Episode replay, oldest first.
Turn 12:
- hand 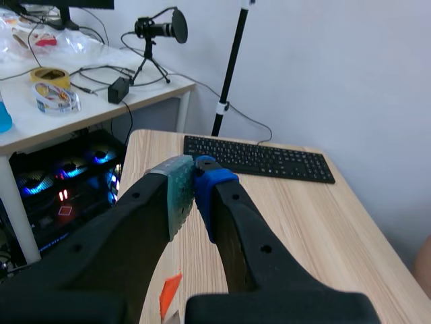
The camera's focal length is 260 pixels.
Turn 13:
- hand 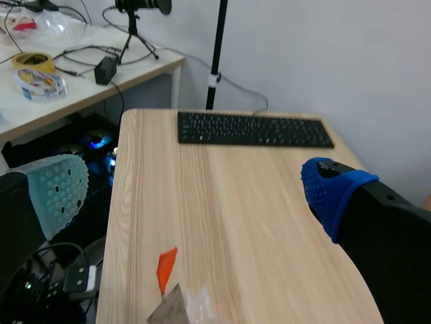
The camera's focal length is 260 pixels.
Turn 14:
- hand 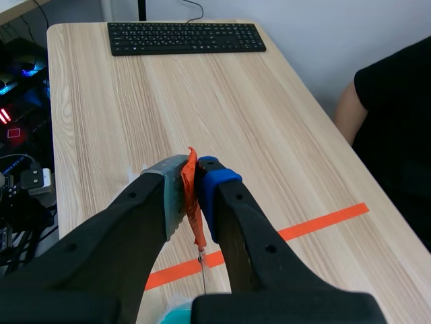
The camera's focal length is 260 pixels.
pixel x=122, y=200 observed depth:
3.3 inches.
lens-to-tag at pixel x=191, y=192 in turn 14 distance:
4.7 inches.
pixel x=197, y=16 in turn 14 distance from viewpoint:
34.8 inches.
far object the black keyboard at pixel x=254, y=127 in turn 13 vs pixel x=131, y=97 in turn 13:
Pixel x=131, y=97 in turn 13.
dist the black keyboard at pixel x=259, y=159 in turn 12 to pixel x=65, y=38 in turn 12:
36.5 inches.
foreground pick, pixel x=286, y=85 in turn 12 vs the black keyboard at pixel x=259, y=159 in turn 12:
The black keyboard at pixel x=259, y=159 in turn 12.
